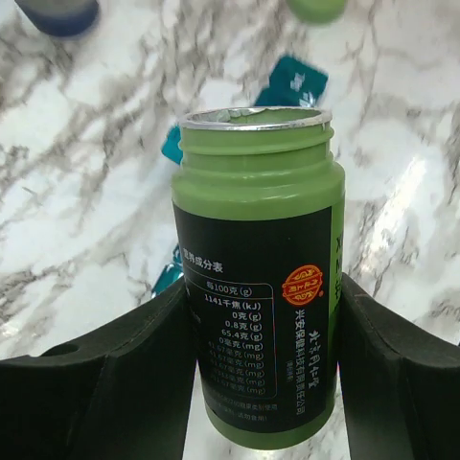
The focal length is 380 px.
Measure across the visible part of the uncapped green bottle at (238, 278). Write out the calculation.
Real span: about 4.5 cm
Opposite edges: (184, 278), (340, 278)
Span in pixels = 340 - 184 = 156 px
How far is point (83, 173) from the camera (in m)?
0.270
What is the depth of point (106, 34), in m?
0.284
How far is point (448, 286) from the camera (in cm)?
29.2
